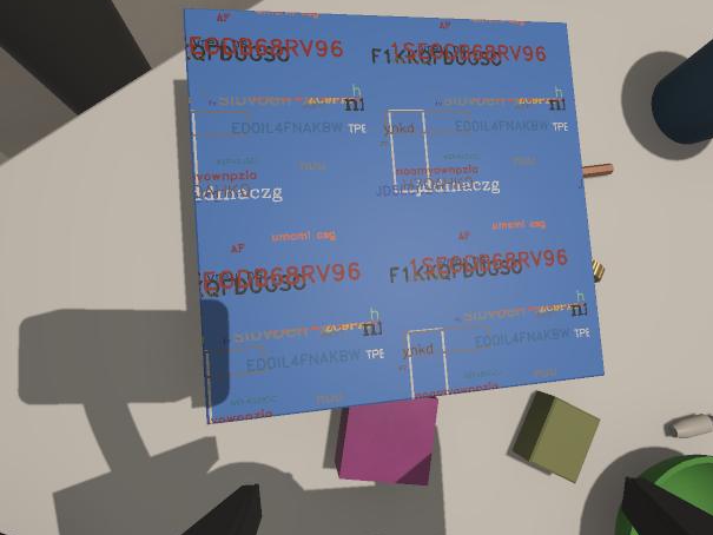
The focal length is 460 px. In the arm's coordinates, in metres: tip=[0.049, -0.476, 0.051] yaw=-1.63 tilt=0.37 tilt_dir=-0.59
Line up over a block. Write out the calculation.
Block: pixel (387, 442)
Going straight down, the gripper lands at: (386, 427)
Gap right in the picture ≈ -0.001 m
Gap up in the picture ≈ -0.007 m
Picture right, in the arm's axes = (cos(yaw), sin(yaw)) = (cos(-1.63), sin(-1.63)) = (-0.059, -0.998)
Picture up, in the arm's axes = (-sin(yaw), cos(yaw)) = (0.998, -0.059)
Move = gap right · picture right + gap up · picture up = -0.001 · (-0.059, -0.998) + (-0.007) · (0.998, -0.059) = (-0.007, 0.001) m
Goal = tip + move = (0.049, -0.476) + (-0.007, 0.001) = (0.042, -0.475) m
Length of the move = √((-0.007)² + 0.001²) = 0.007 m
Lined up to begin with (within 0.02 m)? 0.007 < 0.02, so yes
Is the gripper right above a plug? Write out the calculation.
Plug: pixel (694, 425)
Going straight down, the gripper lands at: (386, 427)
Gap right in the picture ≈ 0.179 m
Gap up in the picture ≈ -0.015 m
Picture right, in the arm's axes = (cos(yaw), sin(yaw)) = (cos(-1.63), sin(-1.63)) = (-0.059, -0.998)
Picture up, in the arm's axes = (-sin(yaw), cos(yaw)) = (0.998, -0.059)
Move = gap right · picture right + gap up · picture up = 0.179 · (-0.059, -0.998) + (-0.015) · (0.998, -0.059) = (-0.026, -0.178) m
Goal = tip + move = (0.049, -0.476) + (-0.026, -0.178) = (0.023, -0.654) m
Length of the move = √((-0.026)² + (-0.178)²) = 0.180 m
Lined up (within 0.02 m)? 0.180 ≥ 0.02, so no
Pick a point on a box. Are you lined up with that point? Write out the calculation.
Box: pixel (384, 209)
Going straight down, the gripper lands at: (386, 427)
Gap right in the picture ≈ -0.006 m
Gap up in the picture ≈ 0.095 m
Picture right, in the arm's axes = (cos(yaw), sin(yaw)) = (cos(-1.63), sin(-1.63)) = (-0.059, -0.998)
Picture up, in the arm's axes = (-sin(yaw), cos(yaw)) = (0.998, -0.059)
Move = gap right · picture right + gap up · picture up = -0.006 · (-0.059, -0.998) + 0.095 · (0.998, -0.059) = (0.095, 0.000) m
Goal = tip + move = (0.049, -0.476) + (0.095, 0.000) = (0.144, -0.476) m
Length of the move = √(0.095² + 0.000²) = 0.095 m
Lined up (within 0.02 m)? 0.095 ≥ 0.02, so no
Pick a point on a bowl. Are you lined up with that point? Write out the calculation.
Bowl: pixel (700, 488)
Going straight down, the gripper lands at: (386, 427)
Gap right in the picture ≈ 0.183 m
Gap up in the picture ≈ -0.051 m
Picture right, in the arm's axes = (cos(yaw), sin(yaw)) = (cos(-1.63), sin(-1.63)) = (-0.059, -0.998)
Picture up, in the arm's axes = (-sin(yaw), cos(yaw)) = (0.998, -0.059)
Move = gap right · picture right + gap up · picture up = 0.183 · (-0.059, -0.998) + (-0.051) · (0.998, -0.059) = (-0.062, -0.180) m
Goal = tip + move = (0.049, -0.476) + (-0.062, -0.180) = (-0.013, -0.656) m
Length of the move = √((-0.062)² + (-0.180)²) = 0.190 m
Lined up (within 0.02 m)? 0.190 ≥ 0.02, so no
